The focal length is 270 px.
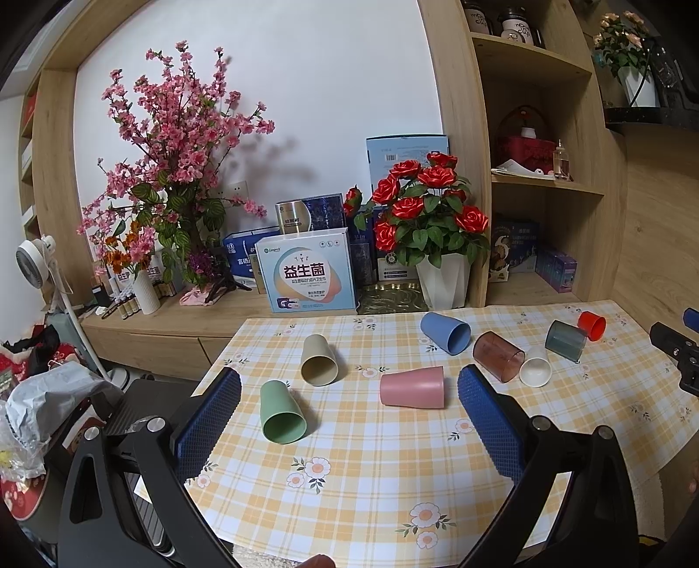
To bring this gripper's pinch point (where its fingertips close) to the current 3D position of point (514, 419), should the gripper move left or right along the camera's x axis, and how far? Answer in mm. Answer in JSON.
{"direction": "right", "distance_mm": 57}

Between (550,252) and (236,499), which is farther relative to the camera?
(550,252)

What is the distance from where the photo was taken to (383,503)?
27.0 centimetres

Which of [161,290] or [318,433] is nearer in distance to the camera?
[318,433]

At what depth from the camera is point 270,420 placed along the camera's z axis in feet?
1.315

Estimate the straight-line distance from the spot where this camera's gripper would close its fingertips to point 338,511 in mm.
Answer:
288

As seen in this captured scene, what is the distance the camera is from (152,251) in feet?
2.718

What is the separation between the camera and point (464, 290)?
2.232 ft

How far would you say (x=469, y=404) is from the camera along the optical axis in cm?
10.1

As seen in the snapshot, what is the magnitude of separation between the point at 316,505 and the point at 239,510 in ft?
0.375

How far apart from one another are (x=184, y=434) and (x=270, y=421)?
0.381 meters

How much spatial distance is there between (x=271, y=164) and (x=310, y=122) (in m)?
0.219

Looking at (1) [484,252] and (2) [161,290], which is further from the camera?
(2) [161,290]

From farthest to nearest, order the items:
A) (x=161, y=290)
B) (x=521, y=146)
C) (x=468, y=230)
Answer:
1. (x=161, y=290)
2. (x=521, y=146)
3. (x=468, y=230)

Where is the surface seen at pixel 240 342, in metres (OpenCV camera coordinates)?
(-0.282, 0.137, 0.655)

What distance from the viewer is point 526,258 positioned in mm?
850

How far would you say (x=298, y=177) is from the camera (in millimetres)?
922

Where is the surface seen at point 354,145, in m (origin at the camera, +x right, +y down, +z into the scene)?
(0.023, -0.506, 0.845)

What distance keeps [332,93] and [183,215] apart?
2.288 feet

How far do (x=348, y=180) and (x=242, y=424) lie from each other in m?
0.824

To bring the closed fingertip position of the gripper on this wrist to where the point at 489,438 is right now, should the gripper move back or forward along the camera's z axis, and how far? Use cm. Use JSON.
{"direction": "back", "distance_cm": 5.1}

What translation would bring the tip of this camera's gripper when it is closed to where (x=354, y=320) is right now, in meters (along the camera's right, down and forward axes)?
(0.018, 0.043, 0.573)

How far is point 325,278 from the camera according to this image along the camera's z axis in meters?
0.773

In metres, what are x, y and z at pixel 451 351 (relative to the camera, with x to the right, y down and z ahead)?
(0.218, 0.128, 0.525)

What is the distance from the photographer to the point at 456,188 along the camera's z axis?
51.2 cm

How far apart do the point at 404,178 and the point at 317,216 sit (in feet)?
1.076

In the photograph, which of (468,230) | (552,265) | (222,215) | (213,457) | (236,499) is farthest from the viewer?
(222,215)
